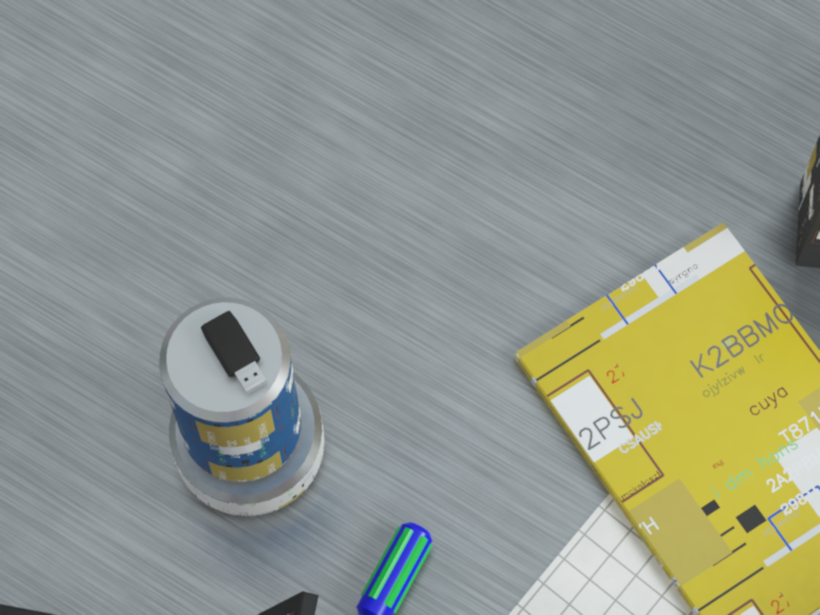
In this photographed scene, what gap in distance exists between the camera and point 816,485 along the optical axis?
128.1 centimetres

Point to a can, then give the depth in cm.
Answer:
(219,401), 114.6 cm

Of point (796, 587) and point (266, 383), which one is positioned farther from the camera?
point (796, 587)

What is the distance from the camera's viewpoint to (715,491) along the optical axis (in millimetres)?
1280

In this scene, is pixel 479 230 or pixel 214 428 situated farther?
pixel 479 230

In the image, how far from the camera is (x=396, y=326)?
1325 millimetres

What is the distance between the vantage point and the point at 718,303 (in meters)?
1.317

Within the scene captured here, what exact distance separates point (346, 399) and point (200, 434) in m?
0.151

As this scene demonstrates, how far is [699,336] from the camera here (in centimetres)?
131.1

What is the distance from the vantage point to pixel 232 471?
4.044 feet

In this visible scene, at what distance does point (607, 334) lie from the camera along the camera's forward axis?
1.312m

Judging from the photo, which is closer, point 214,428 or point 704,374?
point 214,428

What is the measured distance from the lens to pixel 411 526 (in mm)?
1265

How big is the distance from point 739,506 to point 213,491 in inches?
11.48

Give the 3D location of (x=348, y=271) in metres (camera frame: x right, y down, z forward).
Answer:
(-0.036, -0.021, 1.336)

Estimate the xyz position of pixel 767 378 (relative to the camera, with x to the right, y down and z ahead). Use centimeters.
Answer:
(20.3, 4.0, 130.2)

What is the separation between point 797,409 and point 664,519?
10.0 centimetres

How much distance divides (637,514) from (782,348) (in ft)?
0.426
